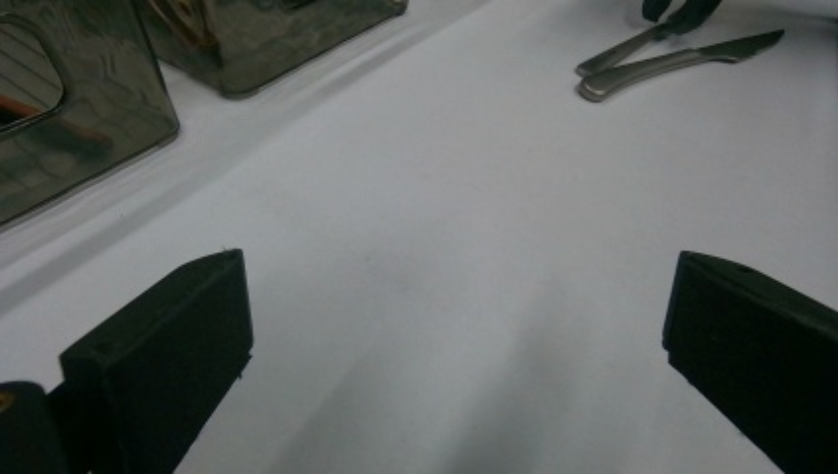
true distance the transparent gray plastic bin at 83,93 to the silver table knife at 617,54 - 28.4 centimetres
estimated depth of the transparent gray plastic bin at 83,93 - 14.6 centimetres
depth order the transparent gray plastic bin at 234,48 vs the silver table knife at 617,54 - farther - the silver table knife
